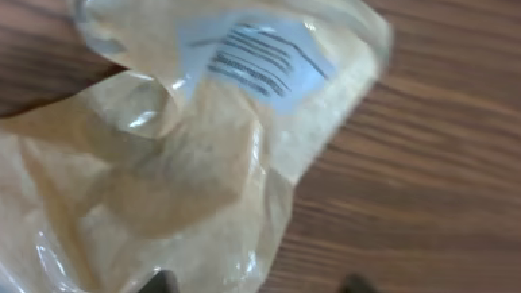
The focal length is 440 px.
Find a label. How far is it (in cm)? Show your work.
Location: (251, 49)
Opposite edges: (180, 45), (332, 73)
Size in pixels = √((332 - 180)² + (73 - 45)²) = 155 px
Physical size ≈ 5.8 cm
Distance from the camera = focal length · physical size / size in pixels = 440 · 5.8 / 155 = 16.5 cm
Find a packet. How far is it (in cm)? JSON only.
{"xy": [126, 184], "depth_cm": 15.6}
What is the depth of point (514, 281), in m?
0.263
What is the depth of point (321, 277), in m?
0.234
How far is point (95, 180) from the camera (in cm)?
15.0
